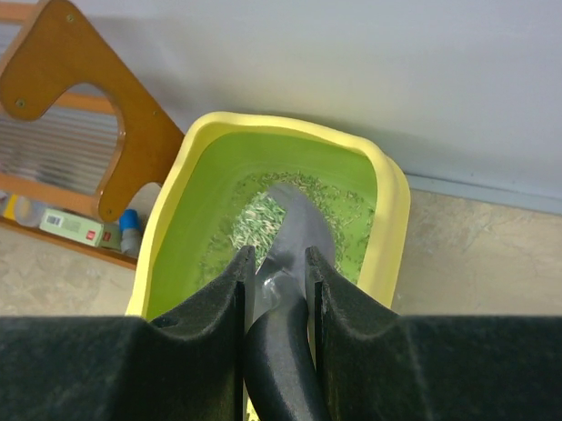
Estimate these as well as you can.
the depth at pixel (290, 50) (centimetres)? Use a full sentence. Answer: The camera is separated from pixel (290, 50) by 34 cm.
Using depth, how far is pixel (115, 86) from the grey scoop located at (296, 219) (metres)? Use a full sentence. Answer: The direct distance between pixel (115, 86) and the grey scoop located at (296, 219) works out to 0.28 m.
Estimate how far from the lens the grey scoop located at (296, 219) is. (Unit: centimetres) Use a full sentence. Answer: The distance from the camera to the grey scoop located at (296, 219) is 17 cm.
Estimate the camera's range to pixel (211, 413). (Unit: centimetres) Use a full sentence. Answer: The estimated depth of pixel (211, 413) from the camera is 7 cm.
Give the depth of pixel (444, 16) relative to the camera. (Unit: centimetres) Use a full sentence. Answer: Looking through the camera, pixel (444, 16) is about 26 cm away.
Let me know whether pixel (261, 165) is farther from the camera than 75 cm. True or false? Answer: false
